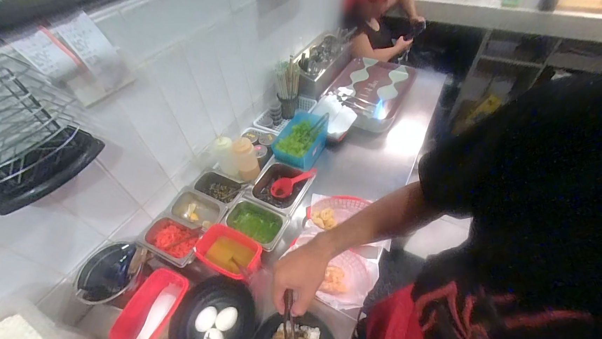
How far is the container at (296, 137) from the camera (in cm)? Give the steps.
Endpoints: (310, 113), (290, 165)
Actual size ≈ 19.6 cm
Apparent size = √((310 - 290)² + (165 - 113)²) = 56 px
Focal length ≈ 260 px
Distance from the camera = focal length · actual size / apparent size = 260 · 19.6 / 56 = 91.0 cm
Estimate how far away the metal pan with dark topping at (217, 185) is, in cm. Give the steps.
Endpoints: (197, 179), (237, 195)
Actual size ≈ 13.7 cm
Apparent size = √((237 - 197)² + (195 - 179)²) = 43 px
Distance from the camera = focal length · actual size / apparent size = 260 · 13.7 / 43 = 82.8 cm
